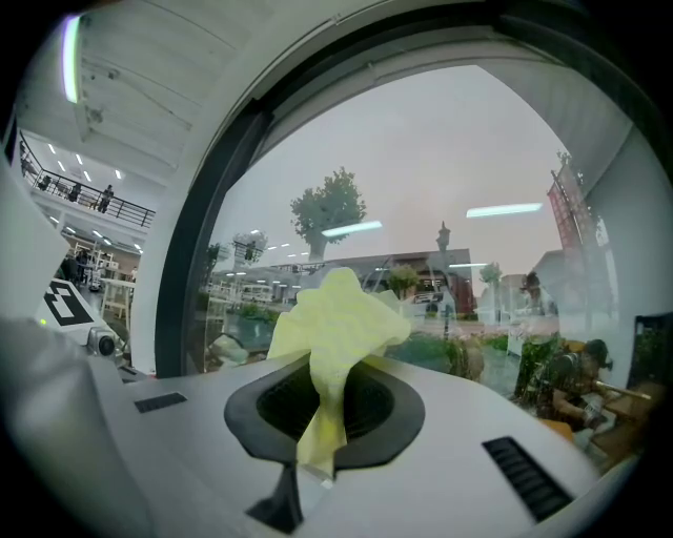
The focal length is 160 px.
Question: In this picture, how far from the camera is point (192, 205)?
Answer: ~51.1 cm

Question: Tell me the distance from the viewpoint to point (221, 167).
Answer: ~60.0 cm

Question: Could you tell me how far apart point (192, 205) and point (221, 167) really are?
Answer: ~25.0 cm

